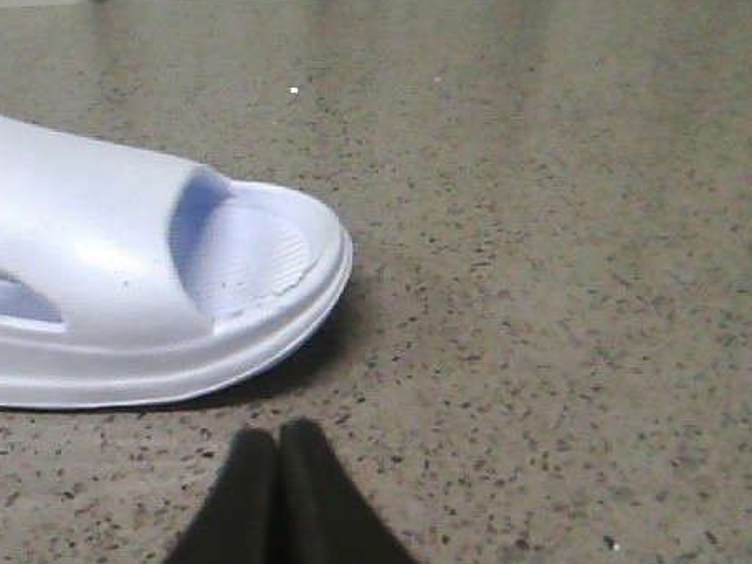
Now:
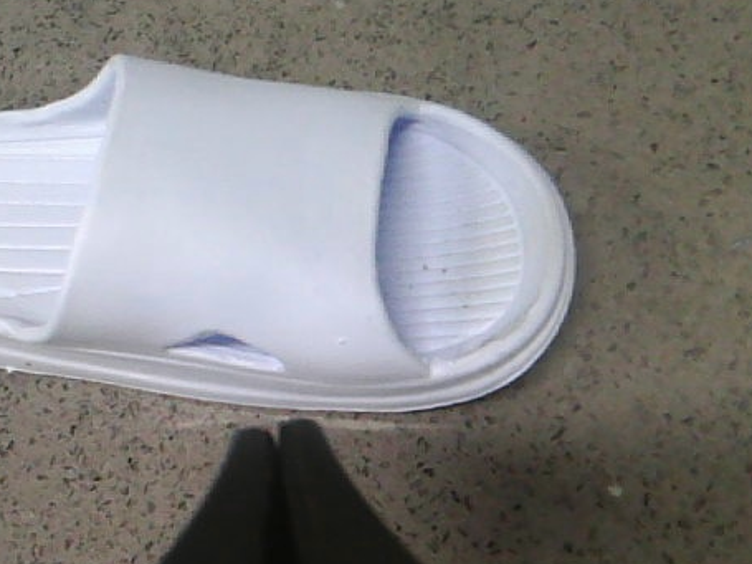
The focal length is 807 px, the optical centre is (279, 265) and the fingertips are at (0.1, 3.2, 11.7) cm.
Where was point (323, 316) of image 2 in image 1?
[110, 261]
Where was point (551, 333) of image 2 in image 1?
[331, 300]
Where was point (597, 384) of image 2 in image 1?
[381, 383]
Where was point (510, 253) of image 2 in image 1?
[298, 260]
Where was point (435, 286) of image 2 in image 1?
[231, 294]
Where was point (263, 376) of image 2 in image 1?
[43, 343]
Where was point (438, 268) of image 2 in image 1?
[235, 284]
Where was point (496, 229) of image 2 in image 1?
[288, 250]
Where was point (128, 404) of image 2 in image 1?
out of view
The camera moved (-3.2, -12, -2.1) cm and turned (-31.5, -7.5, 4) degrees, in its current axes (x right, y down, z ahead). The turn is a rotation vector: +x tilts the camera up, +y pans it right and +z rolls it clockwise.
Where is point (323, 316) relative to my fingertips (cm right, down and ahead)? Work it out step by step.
In image 1: (110, 261)
Lens distortion: small
Corrected for the turn = (110, 261) rotated by (31.5, 7.5, -4) degrees = (184, -219)
Shift in y = -219 − 316 = -535 px
Pixels from centre = -219 − 265 = -484 px
Depth = (focal length × move down − pixels from centre × move ahead) / shift = (807 × (-12) − (-484) × (-2.1)) / (-535) = (-9684 − 1016.4) / (-535) = -10700.4 / (-535) = 20.0 cm
Right of the camera = (x − centre x) × depth / focal length = (323 − 279) × 20.0 / 807 = 1.1 cm
Down from the camera = (y − centre y) × depth / focal length = (316 − 265) × 20.0 / 807 = 1.3 cm
From the fingertips = (right, down, depth) − fingertips = (1.1, 1.3, 20.0) − (0.1, 3.2, 11.7) = (1.0, -1.9, 8.3) cm
Between the fingers? no
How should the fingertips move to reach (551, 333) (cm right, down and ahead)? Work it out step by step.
In image 1: (331, 300)
Lens distortion: small
Corrected for the turn = (331, 300) rotated by (31.5, 7.5, -4) degrees = (442, -196)
Shift in y = -196 − 333 = -529 px
Pixels from centre = -196 − 265 = -461 px
Depth = (focal length × move down − pixels from centre × move ahead) / shift = (807 × (-12) − (-461) × (-2.1)) / (-529) = (-9684 − 968.1) / (-529) = -10652.1 / (-529) = 20.1 cm
Right of the camera = (x − centre x) × depth / focal length = (551 − 279) × 20.1 / 807 = 6.8 cm
Down from the camera = (y − centre y) × depth / focal length = (333 − 265) × 20.1 / 807 = 1.7 cm
From the fingertips = (right, down, depth) − fingertips = (6.8, 1.7, 20.1) − (0.1, 3.2, 11.7) = (6.7, -1.5, 8.4) cm
Between the fingers? no
